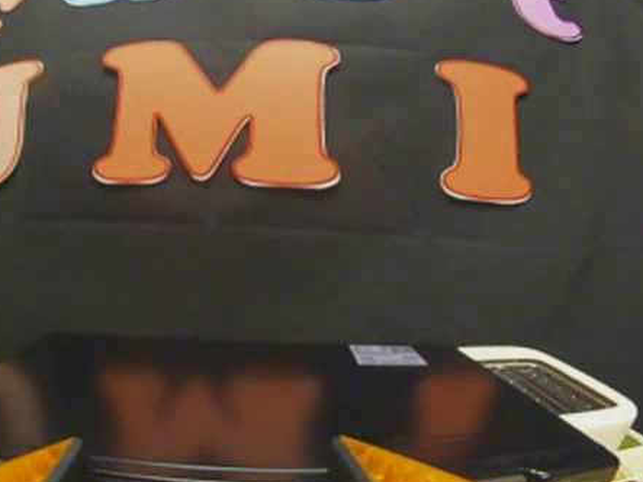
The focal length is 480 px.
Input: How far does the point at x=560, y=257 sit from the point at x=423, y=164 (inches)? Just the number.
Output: 11.7
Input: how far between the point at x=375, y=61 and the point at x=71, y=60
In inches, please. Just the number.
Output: 18.4
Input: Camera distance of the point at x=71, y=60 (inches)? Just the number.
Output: 24.7
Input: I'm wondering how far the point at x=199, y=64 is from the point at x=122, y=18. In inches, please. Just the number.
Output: 6.5
